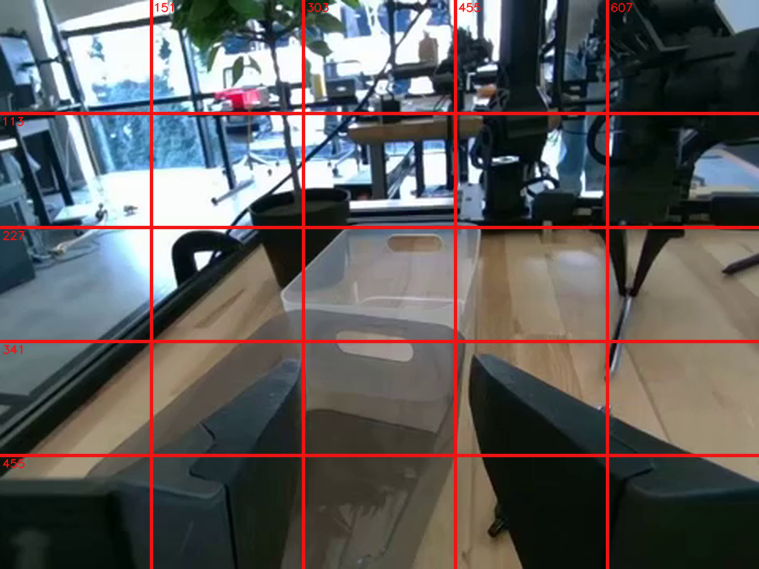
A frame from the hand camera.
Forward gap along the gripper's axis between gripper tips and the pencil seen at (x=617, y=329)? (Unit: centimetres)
31.5 cm
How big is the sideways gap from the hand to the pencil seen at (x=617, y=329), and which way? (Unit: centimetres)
23.6 cm to the right
